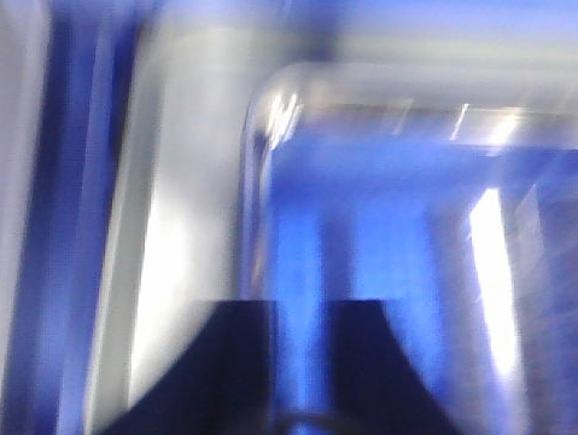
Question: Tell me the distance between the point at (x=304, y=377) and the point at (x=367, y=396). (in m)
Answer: Approx. 0.153 m.

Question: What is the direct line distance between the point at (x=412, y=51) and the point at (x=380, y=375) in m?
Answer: Approx. 0.209 m.

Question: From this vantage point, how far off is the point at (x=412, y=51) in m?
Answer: Approx. 0.271 m.

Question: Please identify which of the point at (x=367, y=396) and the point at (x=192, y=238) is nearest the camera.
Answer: The point at (x=367, y=396).

